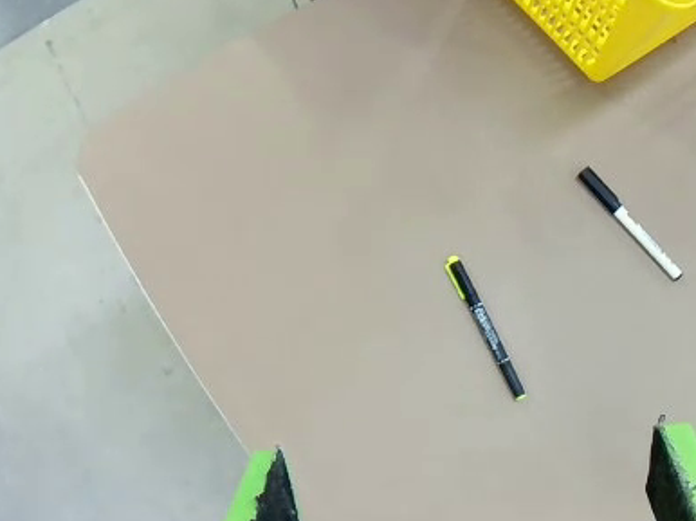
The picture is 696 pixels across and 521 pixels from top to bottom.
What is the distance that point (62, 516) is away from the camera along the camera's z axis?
4.215 feet

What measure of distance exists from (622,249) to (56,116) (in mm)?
1501

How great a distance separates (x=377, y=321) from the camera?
540 millimetres

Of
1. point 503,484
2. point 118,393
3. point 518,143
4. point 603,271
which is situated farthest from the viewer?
point 118,393

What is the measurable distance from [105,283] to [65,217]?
0.685 ft

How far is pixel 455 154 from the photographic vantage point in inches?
23.19

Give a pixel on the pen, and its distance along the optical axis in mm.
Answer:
[484,327], 534 mm

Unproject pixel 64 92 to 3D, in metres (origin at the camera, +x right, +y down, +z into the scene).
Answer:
(-0.774, -0.443, 1.613)

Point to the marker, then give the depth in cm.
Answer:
[631,220], 56.7 cm

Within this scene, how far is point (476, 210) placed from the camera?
0.573 metres

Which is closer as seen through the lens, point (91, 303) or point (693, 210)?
point (693, 210)

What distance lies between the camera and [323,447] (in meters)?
0.508

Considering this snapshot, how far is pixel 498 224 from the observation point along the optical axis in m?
0.569

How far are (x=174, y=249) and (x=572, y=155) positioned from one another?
37.8 centimetres

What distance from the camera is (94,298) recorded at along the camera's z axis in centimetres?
144.0

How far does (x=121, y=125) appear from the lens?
1.942 feet

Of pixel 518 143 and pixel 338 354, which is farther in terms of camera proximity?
pixel 518 143

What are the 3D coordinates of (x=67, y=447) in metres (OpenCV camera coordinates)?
(-0.634, 0.413, 1.332)

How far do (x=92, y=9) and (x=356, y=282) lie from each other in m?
1.570
